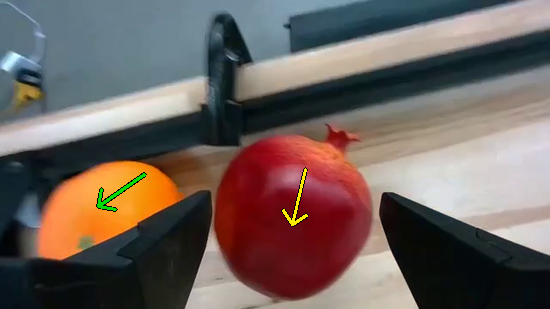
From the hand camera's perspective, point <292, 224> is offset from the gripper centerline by 0.4 inches down.
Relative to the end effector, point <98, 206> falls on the left.
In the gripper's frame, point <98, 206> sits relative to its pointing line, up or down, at 0.6 inches down.
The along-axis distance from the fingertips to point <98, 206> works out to 0.9 inches.
